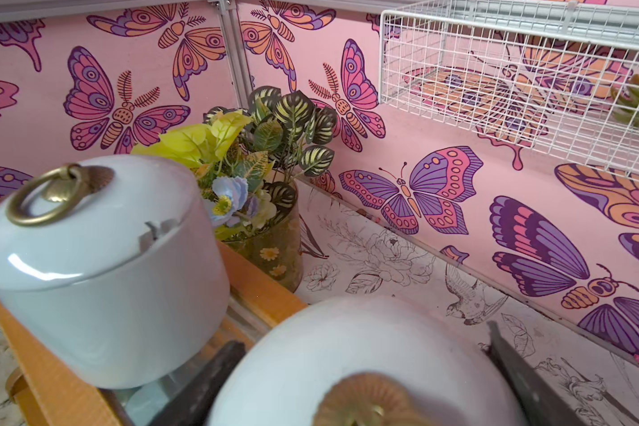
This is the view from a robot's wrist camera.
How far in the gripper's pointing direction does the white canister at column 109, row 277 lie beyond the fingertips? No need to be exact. about 2 cm
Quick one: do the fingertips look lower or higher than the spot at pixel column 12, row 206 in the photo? lower
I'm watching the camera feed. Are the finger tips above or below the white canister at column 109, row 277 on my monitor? below
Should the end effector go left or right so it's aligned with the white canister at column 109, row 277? left
